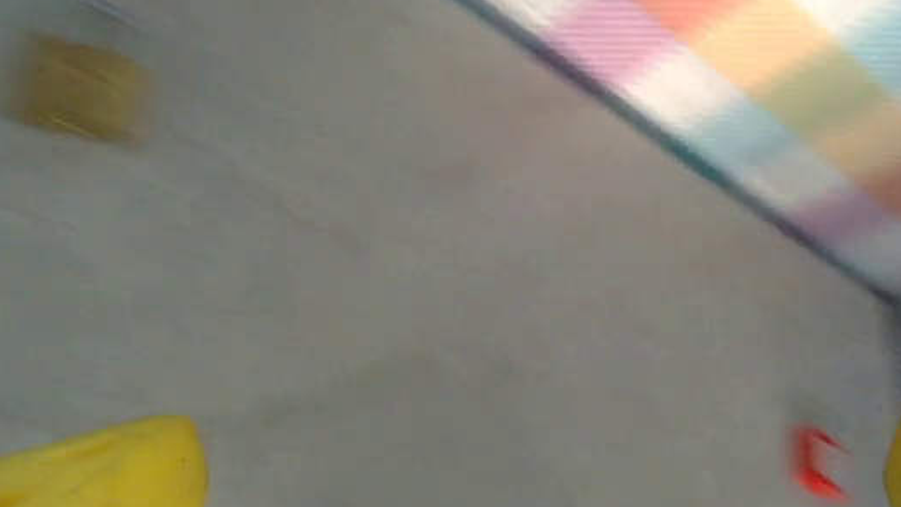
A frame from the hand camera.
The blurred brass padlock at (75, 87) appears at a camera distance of 31.3 centimetres.
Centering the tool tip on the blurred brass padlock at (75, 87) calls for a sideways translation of 21.7 centimetres left.
